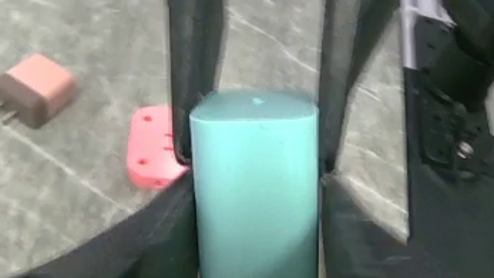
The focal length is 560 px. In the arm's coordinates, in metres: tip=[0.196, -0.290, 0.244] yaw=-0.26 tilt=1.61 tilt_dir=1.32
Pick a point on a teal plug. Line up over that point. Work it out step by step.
Teal plug: at (254, 137)
Where the gripper would land: (263, 182)
Gap right in the image ≈ -0.008 m
Gap up in the image ≈ -0.018 m (measured in the arm's xy plane; from this camera angle, the point appears above the landing spot)
Image right, in the arm's axes = (cos(yaw), sin(yaw)) = (cos(-0.26), sin(-0.26)) = (0.966, -0.257)
Image up, in the arm's axes = (-sin(yaw), cos(yaw)) = (0.257, 0.966)
Move = gap right × image right + gap up × image up = -0.008 × (0.966, -0.257) + (-0.018) × (0.257, 0.966) = (-0.012, -0.015) m
Goal = tip + move = (0.196, -0.290) + (-0.012, -0.015) = (0.184, -0.305) m
Length of the move = √((-0.012)² + (-0.015)²) = 0.019 m
Already lined up (within 0.02 m)? 0.019 < 0.02, so yes
